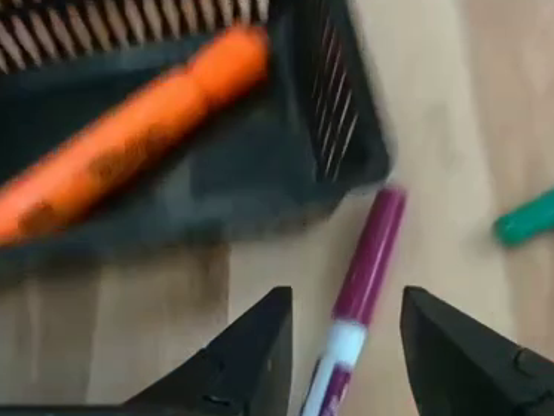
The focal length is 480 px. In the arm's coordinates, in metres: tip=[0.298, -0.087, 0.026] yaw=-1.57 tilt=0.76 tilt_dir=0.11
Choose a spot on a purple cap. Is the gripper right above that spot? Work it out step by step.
Purple cap: pixel (357, 297)
Spot straight below the gripper: (353, 336)
Offset right in the image ≈ 0.002 m
Offset up in the image ≈ 0.010 m
Image right, in the arm's axes = (cos(yaw), sin(yaw)) = (cos(-1.57), sin(-1.57)) = (0.001, -1.000)
Image up, in the arm's axes = (-sin(yaw), cos(yaw)) = (1.000, 0.001)
Move = offset right * image right + offset up * image up = 0.002 * (0.001, -1.000) + 0.010 * (1.000, 0.001) = (0.010, -0.002) m
Target = tip + move = (0.298, -0.087) + (0.010, -0.002) = (0.308, -0.089) m
Distance to move = sqrt(0.010^2 + (-0.002)^2) = 0.010 m
Lined up (within 0.02 m)? 0.010 < 0.02, so yes
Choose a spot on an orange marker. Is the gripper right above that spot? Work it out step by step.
Orange marker: pixel (40, 201)
Spot straight below the gripper: (353, 336)
Offset right in the image ≈ -0.095 m
Offset up in the image ≈ 0.041 m
Image right, in the arm's axes = (cos(yaw), sin(yaw)) = (cos(-1.57), sin(-1.57)) = (0.001, -1.000)
Image up, in the arm's axes = (-sin(yaw), cos(yaw)) = (1.000, 0.001)
Move = offset right * image right + offset up * image up = -0.095 * (0.001, -1.000) + 0.041 * (1.000, 0.001) = (0.041, 0.095) m
Target = tip + move = (0.298, -0.087) + (0.041, 0.095) = (0.339, 0.008) m
Distance to move = sqrt(0.041^2 + 0.095^2) = 0.103 m
Lined up (within 0.02 m)? 0.103 >= 0.02, so no
